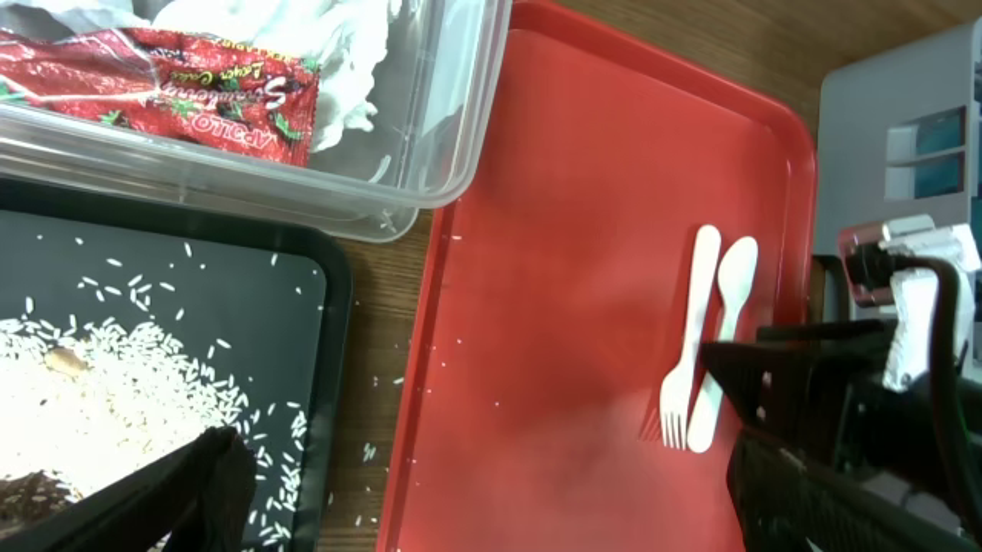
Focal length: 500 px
Q1. What's the forward offset of the red tray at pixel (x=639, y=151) from the fingertips along the tool axis? I need it in centimetres. Tell me briefly.
A1. About 28.0 cm along the axis.

Q2. Give the along-axis distance from the fingertip plane to the red wrapper. I need it in centimetres. Tell me briefly.
A2. That'd be 16.2 cm.

Q3. How far laterally do the gripper fingers have to travel to be aligned with the red tray? I need it in centimetres. Tell me briefly.
A3. My estimate is 10.2 cm to the right.

Q4. Estimate the sideways and vertical offset of the red wrapper from the gripper's line of sight. I need it in centimetres. Use a full sentence.
A4. Move 12.4 cm to the left and 4.9 cm up to align with the red wrapper.

